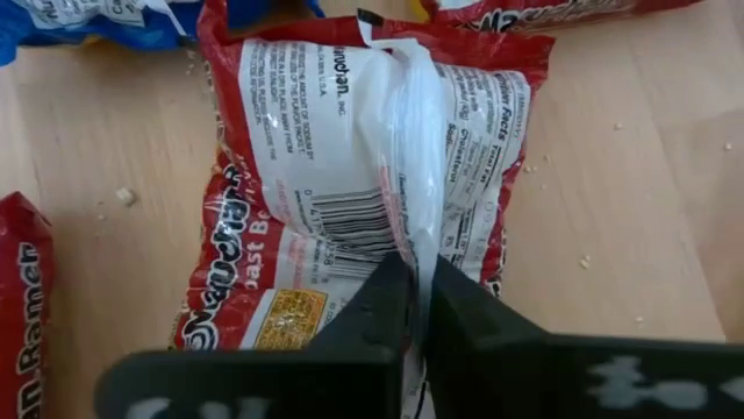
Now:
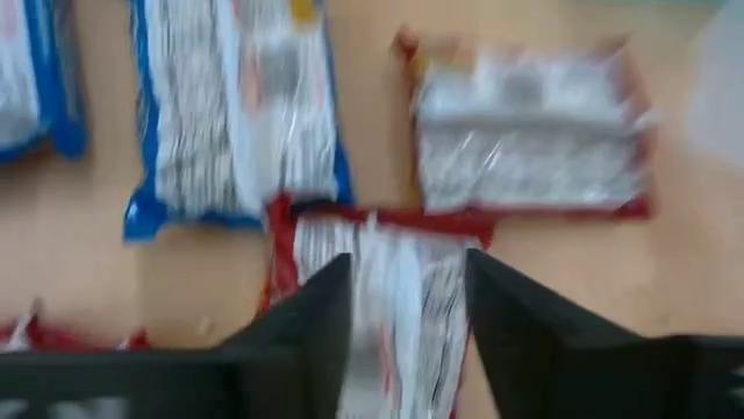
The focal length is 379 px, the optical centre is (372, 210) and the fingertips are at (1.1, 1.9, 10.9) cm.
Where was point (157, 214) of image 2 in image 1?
[15, 19]
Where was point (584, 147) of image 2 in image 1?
out of view
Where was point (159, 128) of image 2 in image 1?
out of view
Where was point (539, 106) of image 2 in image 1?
out of view
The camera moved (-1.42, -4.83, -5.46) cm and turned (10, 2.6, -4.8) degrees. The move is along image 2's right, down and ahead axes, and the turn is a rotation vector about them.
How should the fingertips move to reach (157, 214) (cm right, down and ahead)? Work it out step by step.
In image 1: (15, 19)
Lens distortion: small
Corrected for the turn = (15, 19) rotated by (-10, -2.6, 4.8) degrees = (25, 62)
Shift in y = 62 − 214 = -152 px
Pixels from centre = 62 − 210 = -148 px
Depth = (focal length × move down − pixels from centre × move ahead) ÷ shift = (379 × (-4.83) − (-148) × (-5.46)) ÷ (-152) = (-1830.57 − 808.08) ÷ (-152) = -2638.65 ÷ (-152) = 17.4 cm
Right of the camera = (x − centre x) × depth ÷ focal length = (157 − 372) × 17.4 ÷ 379 = -9.9 cm
Down from the camera = (y − centre y) × depth ÷ focal length = (214 − 210) × 17.4 ÷ 379 = 0.2 cm
Offset = (right, down, depth) − fingertips = (-9.9, 0.2, 17.4) − (1.1, 1.9, 10.9) = (-11.0, -1.7, 6.5) cm
If I closed now, would that point be between the fingertips? no
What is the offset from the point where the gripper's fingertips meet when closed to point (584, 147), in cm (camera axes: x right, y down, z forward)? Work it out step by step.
In image 1: out of view, so can't triangulate
Estimated depth ≈ 19.8 cm
Right of the camera ≈ 11.2 cm
Down from the camera ≈ -3.4 cm
Offset = (right, down, depth) − fingertips = (11.2, -3.4, 19.8) − (1.1, 1.9, 10.9) = (10.1, -5.3, 8.9) cm
If I closed now, would that point be between the fingertips? no
